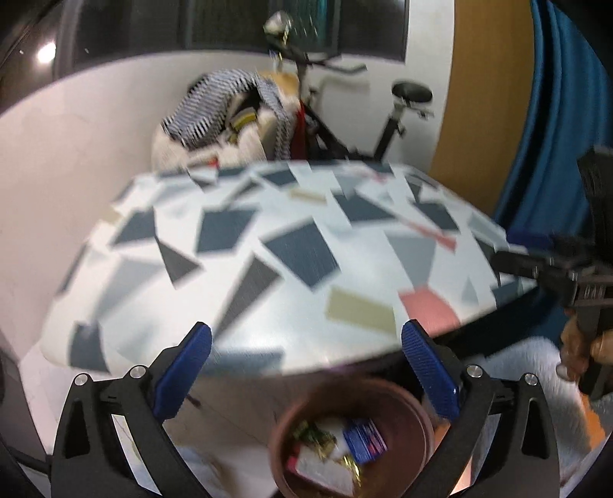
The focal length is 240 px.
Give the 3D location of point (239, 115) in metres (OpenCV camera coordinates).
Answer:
(-0.252, -0.536, 0.772)

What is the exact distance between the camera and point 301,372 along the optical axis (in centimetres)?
22.0

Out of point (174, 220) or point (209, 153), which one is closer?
point (174, 220)

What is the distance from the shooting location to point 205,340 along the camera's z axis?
0.345 feet

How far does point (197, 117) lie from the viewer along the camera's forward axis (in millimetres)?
785

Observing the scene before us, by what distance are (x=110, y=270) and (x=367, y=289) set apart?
394mm

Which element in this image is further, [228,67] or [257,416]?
[228,67]

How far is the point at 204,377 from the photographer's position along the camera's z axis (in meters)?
0.201

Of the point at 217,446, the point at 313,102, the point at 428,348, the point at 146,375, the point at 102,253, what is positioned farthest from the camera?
the point at 313,102

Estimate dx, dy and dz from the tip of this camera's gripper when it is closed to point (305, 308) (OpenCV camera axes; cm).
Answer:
(0.1, 2.8, 14.0)

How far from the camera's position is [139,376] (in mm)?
61

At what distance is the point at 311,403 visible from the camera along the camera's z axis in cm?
34.0

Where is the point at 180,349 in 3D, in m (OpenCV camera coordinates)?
(-0.052, 0.039, 0.083)

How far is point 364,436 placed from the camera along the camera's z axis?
35.1 centimetres

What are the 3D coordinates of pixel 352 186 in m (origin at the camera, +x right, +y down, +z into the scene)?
(0.117, -0.166, 0.552)

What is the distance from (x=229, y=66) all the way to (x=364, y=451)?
172.7cm

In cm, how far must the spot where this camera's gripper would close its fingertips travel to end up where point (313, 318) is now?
13.5

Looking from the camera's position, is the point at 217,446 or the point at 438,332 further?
the point at 217,446

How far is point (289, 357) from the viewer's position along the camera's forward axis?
0.737ft

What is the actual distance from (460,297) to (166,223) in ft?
1.703

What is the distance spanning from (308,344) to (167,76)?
126.4 centimetres

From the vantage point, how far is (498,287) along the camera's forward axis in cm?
30.2

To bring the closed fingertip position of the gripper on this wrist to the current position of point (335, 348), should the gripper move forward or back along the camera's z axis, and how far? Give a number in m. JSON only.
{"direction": "forward", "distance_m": 0.104}

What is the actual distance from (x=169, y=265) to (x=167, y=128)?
817 millimetres

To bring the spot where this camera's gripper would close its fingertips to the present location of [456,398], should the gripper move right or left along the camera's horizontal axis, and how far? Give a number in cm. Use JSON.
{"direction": "right", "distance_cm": 5.2}

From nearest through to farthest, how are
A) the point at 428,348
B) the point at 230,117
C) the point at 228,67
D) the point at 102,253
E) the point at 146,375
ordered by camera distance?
the point at 146,375 < the point at 428,348 < the point at 102,253 < the point at 230,117 < the point at 228,67

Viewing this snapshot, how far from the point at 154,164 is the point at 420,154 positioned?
4.605ft
